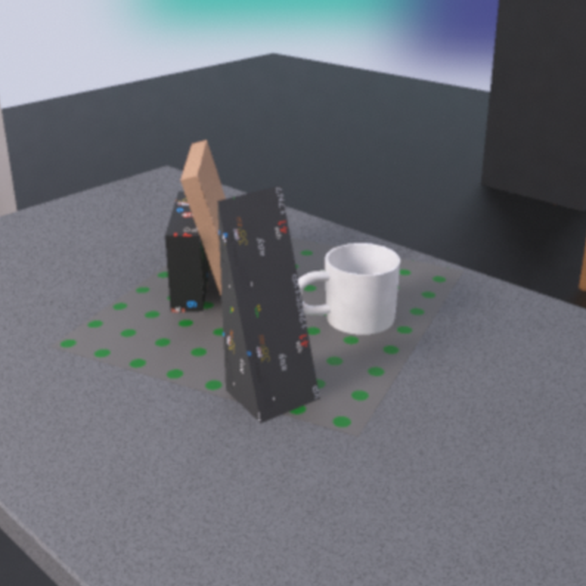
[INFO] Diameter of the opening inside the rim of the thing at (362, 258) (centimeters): 7.2
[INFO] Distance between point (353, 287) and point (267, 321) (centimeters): 13.9
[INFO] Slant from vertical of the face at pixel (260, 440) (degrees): 90
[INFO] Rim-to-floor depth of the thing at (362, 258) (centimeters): 6.4
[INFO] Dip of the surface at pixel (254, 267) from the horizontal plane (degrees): 72
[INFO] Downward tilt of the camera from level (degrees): 28
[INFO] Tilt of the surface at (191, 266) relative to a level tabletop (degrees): 90
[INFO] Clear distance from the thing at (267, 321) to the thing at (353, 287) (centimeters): 7.0
